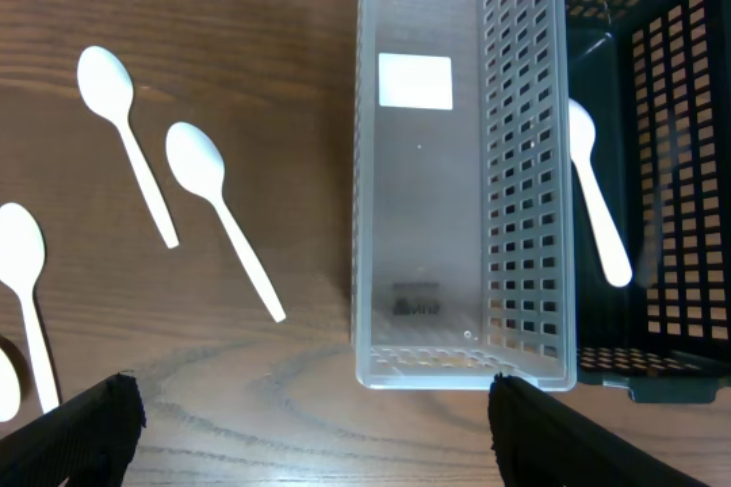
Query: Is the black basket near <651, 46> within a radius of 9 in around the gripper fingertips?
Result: No
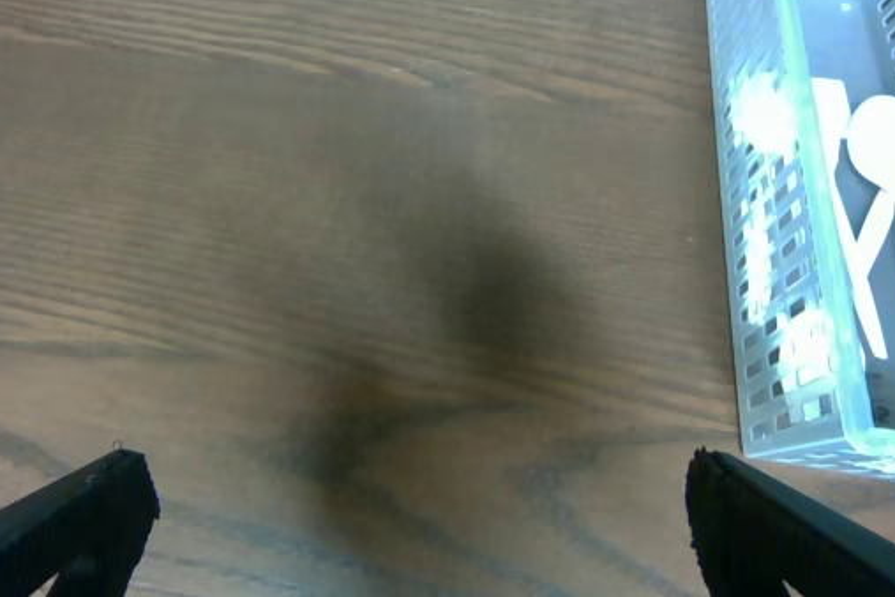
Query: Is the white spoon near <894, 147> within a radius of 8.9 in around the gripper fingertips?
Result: No
